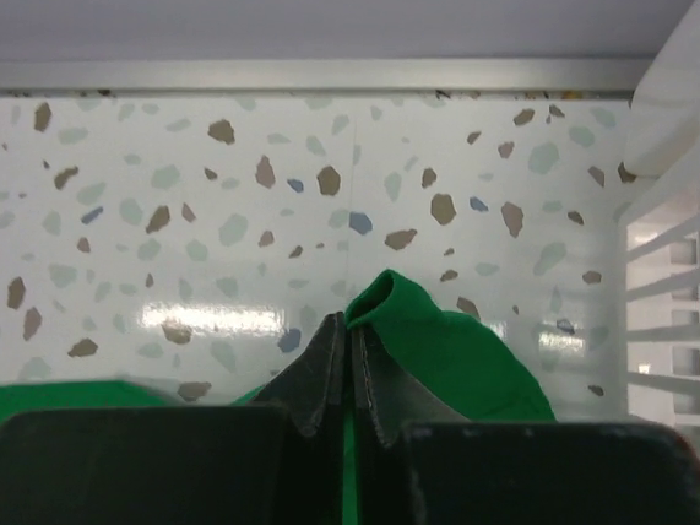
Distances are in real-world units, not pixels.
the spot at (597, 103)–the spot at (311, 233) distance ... 7.4in
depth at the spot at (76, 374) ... 11.7in
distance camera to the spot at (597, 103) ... 11.2in
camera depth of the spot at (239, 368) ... 11.2in
